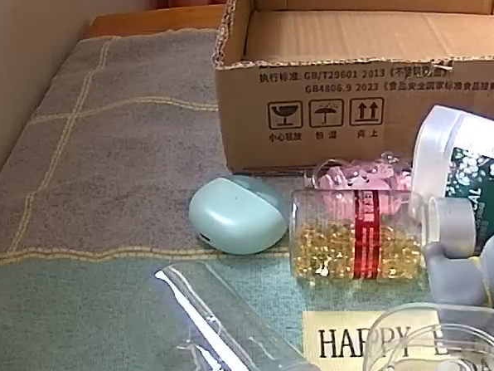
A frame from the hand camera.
the smooth mint case near <237, 215>, width
[A] 56 millimetres
[B] 26 millimetres
-> [A] 56 millimetres
How far are the open corrugated box near <415, 85> and the smooth mint case near <237, 215> from each other?
[A] 404 millimetres
[B] 228 millimetres
[C] 129 millimetres
-> [C] 129 millimetres
